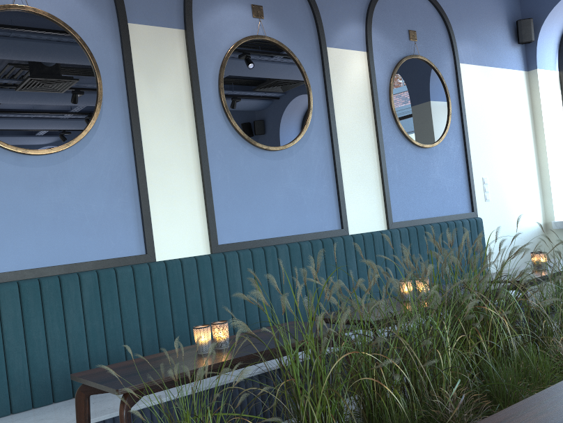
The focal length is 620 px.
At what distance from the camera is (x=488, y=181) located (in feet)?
20.6

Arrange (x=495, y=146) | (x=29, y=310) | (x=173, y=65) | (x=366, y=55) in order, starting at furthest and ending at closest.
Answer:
(x=495, y=146) > (x=366, y=55) > (x=173, y=65) > (x=29, y=310)

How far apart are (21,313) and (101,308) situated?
1.45 ft

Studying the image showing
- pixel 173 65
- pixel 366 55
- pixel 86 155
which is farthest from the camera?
pixel 366 55

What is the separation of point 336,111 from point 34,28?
2384 mm

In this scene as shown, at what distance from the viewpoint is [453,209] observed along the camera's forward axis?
5893mm

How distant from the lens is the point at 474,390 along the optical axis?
2285 mm

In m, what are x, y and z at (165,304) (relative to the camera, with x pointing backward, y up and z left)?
(-3.85, -0.58, 0.73)

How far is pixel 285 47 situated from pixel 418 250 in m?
2.07

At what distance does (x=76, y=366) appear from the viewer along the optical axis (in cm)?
347

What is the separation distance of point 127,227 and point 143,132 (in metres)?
0.62

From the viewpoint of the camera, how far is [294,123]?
15.6ft

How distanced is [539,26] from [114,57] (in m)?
4.96

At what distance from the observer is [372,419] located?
6.78 feet

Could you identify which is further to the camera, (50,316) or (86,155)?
(86,155)

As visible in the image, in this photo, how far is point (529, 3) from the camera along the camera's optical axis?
6889mm

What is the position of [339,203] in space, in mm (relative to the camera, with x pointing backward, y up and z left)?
(-4951, 63, -465)

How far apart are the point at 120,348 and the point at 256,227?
1.31 meters

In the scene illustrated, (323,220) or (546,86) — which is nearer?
(323,220)

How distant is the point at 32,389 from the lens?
3316 mm

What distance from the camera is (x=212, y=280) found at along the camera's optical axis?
4078 millimetres

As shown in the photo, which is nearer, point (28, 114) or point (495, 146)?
point (28, 114)

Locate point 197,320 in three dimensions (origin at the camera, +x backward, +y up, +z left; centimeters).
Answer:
(-398, -71, 54)
